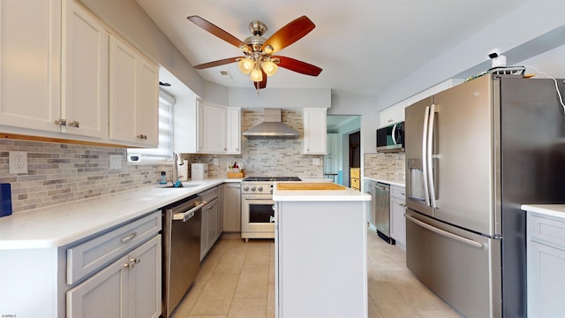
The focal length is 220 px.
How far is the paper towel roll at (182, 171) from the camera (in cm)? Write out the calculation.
Edge pixels: (184, 159), (184, 181)
Real span ≈ 31.0 cm
Apparent span = 181 − 159 = 22 px
Depth = focal length × real span / apparent span = 220 × 31.0 / 22 = 310.0 cm
